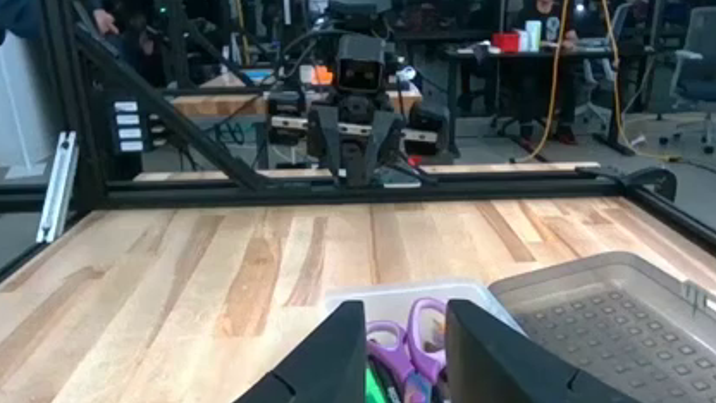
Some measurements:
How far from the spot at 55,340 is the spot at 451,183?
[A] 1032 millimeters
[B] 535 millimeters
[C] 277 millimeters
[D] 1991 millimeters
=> [B] 535 millimeters
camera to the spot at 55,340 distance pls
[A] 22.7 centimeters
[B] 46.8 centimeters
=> [B] 46.8 centimeters
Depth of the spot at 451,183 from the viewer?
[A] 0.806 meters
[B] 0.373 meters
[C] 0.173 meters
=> [A] 0.806 meters
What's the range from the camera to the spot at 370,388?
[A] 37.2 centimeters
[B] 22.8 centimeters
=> [A] 37.2 centimeters
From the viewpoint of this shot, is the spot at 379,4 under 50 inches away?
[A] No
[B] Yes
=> [B] Yes
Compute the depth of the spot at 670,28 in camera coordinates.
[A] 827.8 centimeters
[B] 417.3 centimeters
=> [B] 417.3 centimeters
